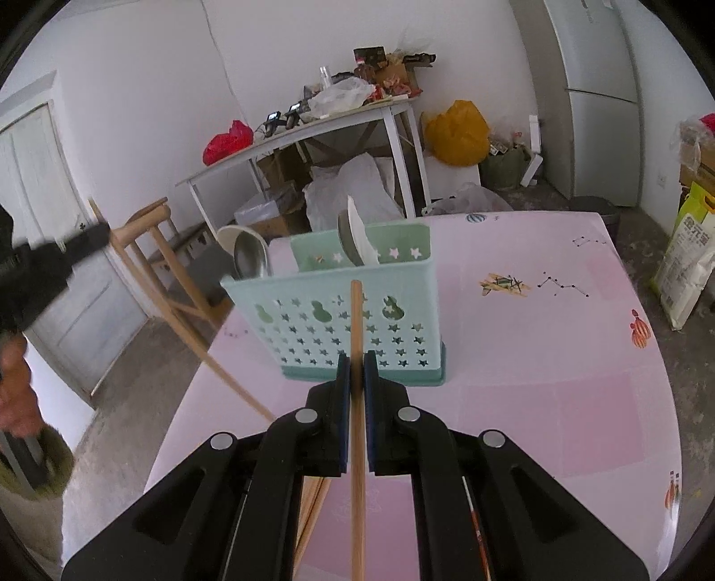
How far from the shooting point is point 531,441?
17.4 centimetres

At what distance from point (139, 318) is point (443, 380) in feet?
7.13

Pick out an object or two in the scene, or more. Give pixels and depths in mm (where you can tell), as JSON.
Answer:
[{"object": "rice bag", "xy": [688, 264]}, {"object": "basket", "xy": [402, 322], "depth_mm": 208}, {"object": "white spatula", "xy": [360, 242], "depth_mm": 199}, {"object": "metal ladle", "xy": [250, 259], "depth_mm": 256}, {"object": "cluttered white side table", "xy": [313, 125], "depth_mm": 838}]

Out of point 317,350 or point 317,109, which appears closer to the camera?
point 317,350

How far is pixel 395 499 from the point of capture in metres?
0.18

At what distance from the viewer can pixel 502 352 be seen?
0.25m

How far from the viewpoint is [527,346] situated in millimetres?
246

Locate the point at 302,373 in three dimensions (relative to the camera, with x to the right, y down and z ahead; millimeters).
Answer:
(-58, 87, 297)

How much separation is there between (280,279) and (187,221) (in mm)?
2008

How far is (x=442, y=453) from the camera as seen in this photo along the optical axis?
61 millimetres

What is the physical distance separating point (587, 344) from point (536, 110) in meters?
2.08

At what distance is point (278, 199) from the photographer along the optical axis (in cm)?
136.6

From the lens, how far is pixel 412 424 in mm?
75

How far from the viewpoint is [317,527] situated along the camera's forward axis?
16.8cm

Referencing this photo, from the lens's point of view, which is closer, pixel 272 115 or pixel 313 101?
pixel 313 101

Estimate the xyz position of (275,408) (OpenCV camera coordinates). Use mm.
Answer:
(-88, 125, 280)

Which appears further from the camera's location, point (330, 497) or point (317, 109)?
point (317, 109)

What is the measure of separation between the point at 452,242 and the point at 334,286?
0.31 m
